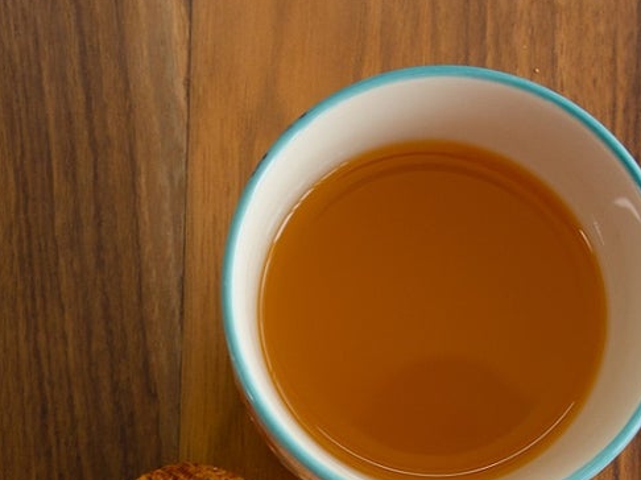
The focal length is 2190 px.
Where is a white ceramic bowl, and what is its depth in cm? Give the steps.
Position in the image: (555, 169)
Opposite edges: (306, 114), (639, 429)
Apparent span = √((639 − 306)² + (429 − 114)²) = 458 px
True span ≈ 9.2 cm
Distance = focal length × true span ÷ apparent span = 2190 × 9.2 ÷ 458 = 44.0 cm
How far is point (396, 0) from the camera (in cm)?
49.9
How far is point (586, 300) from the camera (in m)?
0.451
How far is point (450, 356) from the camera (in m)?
0.457
